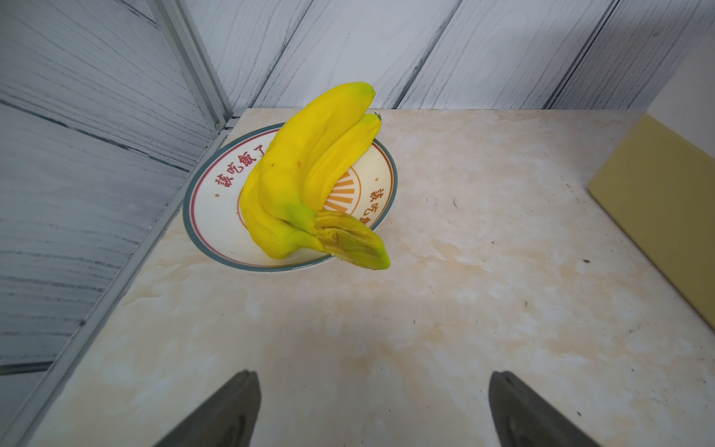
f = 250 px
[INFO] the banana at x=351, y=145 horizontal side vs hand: left
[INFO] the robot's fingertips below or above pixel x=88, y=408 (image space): above
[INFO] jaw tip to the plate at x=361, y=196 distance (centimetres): 17.5
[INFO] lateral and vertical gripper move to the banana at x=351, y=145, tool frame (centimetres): left 1.4, up 5.2
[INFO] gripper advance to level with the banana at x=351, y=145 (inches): 7.7
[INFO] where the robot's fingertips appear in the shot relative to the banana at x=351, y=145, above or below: below
